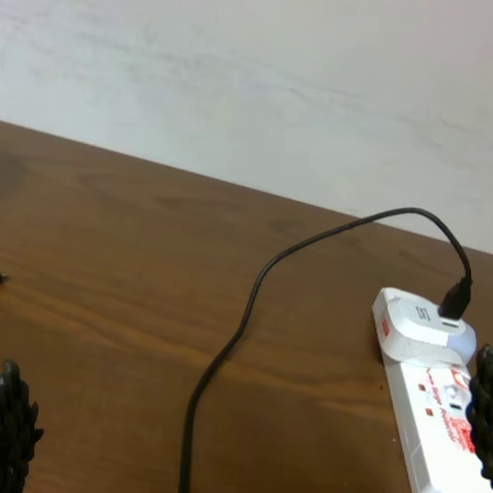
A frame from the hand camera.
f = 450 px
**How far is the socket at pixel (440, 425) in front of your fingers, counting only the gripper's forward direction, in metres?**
Close to 0.141 m.

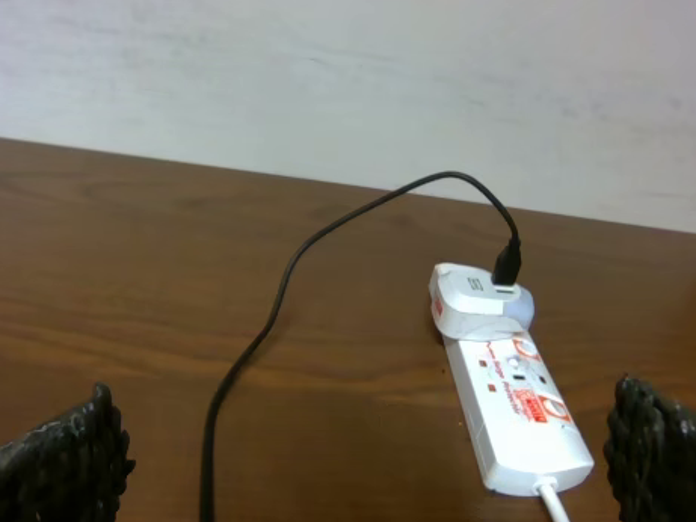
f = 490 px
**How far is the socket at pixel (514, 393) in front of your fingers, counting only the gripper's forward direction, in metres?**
Close to 0.176 m.

